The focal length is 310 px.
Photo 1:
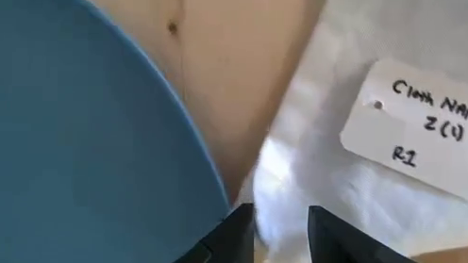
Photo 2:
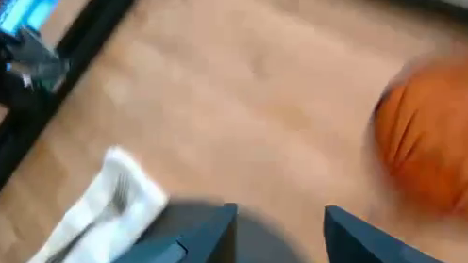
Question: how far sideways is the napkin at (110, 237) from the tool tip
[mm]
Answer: Left: 197 mm

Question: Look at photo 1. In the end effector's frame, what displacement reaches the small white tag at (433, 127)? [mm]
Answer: Right: 57 mm, up: 29 mm, forward: 18 mm

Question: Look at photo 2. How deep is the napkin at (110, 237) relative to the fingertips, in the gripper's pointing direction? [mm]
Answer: 240 mm

